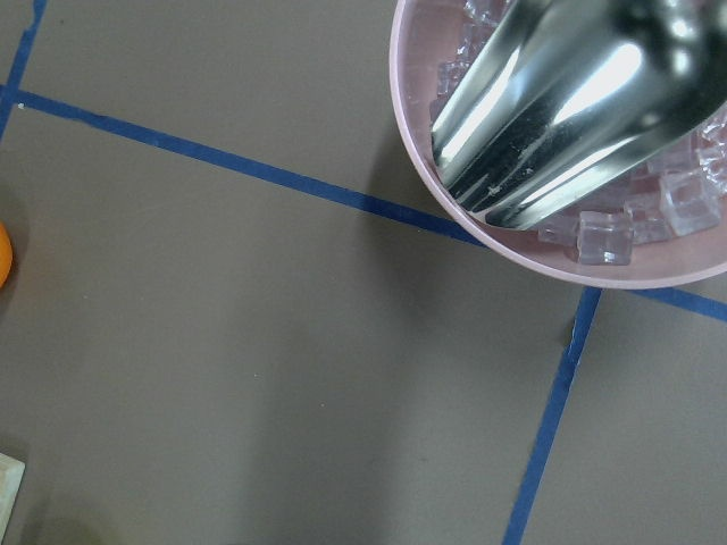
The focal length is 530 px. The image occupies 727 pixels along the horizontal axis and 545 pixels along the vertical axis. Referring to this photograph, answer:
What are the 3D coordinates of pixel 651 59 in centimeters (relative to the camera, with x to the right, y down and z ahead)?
(12.8, -9.5, 23.4)

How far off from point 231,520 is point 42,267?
20.8 cm

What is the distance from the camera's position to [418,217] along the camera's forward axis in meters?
0.33

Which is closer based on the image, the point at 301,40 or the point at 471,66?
the point at 471,66

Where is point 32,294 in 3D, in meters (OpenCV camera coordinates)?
(-0.223, 0.016, 0.351)

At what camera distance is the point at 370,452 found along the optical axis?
1.064 feet

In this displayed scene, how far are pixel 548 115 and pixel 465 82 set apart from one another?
0.139 feet

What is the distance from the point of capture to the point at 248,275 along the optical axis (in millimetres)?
336

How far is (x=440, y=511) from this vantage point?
319 mm

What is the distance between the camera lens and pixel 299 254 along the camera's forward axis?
13.10 inches

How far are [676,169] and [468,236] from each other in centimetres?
11.4

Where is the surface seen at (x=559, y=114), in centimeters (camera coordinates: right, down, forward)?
(9.1, -7.3, 24.5)

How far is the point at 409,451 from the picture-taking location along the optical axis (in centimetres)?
32.2

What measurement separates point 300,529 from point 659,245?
264 mm

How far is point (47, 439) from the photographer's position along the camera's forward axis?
1.136 ft

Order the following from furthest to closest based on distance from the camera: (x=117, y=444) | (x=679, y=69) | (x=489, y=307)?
(x=117, y=444) → (x=489, y=307) → (x=679, y=69)

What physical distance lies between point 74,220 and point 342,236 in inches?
7.11

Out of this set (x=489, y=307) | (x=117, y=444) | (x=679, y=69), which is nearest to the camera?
(x=679, y=69)

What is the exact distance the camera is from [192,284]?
13.37 inches

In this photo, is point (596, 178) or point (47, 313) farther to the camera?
point (47, 313)

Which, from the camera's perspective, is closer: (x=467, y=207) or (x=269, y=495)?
(x=467, y=207)

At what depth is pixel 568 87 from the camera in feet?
0.80

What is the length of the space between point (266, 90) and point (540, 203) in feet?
0.62
